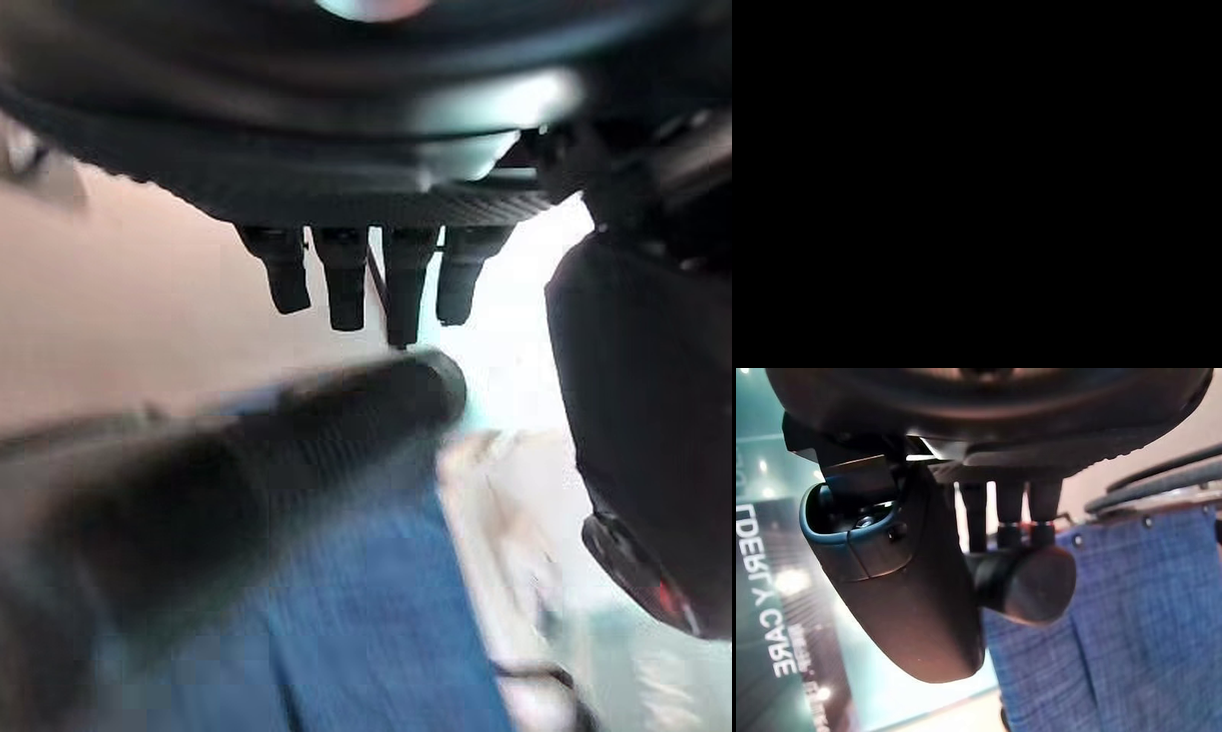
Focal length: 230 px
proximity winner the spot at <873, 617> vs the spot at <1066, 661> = The spot at <873, 617>
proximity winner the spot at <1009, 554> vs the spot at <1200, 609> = The spot at <1009, 554>
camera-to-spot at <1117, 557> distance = 29 centimeters
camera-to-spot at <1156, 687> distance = 29 centimeters
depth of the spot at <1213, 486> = 32 centimeters
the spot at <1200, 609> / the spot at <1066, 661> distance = 23 centimeters
